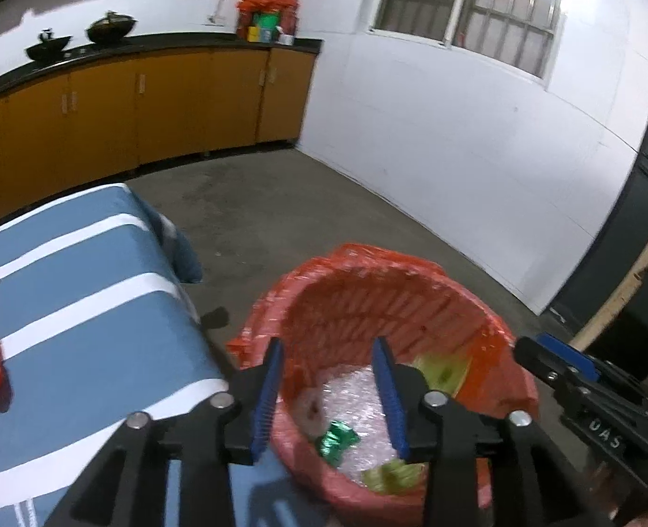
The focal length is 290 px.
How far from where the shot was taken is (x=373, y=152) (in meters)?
1.591

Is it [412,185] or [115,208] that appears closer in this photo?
[115,208]

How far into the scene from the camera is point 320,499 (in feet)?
0.450

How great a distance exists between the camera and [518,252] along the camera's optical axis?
1.140 m

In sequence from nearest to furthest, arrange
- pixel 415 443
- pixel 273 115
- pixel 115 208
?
pixel 415 443, pixel 115 208, pixel 273 115

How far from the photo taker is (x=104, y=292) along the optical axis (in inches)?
8.43

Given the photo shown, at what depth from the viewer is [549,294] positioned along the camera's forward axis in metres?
1.060

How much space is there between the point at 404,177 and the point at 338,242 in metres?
0.603

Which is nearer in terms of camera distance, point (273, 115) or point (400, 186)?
point (400, 186)

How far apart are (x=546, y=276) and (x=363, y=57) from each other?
1537 mm

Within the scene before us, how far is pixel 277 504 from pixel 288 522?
0.046ft

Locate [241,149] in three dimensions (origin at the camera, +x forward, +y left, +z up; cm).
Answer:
(187.3, 57.9, 80.4)

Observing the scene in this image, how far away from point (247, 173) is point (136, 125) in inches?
28.64

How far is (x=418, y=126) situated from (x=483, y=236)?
0.645 metres

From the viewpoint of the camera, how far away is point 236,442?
2.45 inches

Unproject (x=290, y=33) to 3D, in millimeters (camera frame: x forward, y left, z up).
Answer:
(1598, 248, 1667)

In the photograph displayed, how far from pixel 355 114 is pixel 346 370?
1.594m

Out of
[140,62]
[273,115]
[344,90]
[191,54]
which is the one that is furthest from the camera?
[273,115]

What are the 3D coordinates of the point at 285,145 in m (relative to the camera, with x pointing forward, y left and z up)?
(2.072, 0.294, 0.898)

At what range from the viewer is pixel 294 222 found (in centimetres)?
128.6

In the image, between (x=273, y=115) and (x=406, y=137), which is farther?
(x=273, y=115)

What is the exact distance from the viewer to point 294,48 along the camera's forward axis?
1.481 metres

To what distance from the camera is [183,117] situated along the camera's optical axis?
4.406 feet
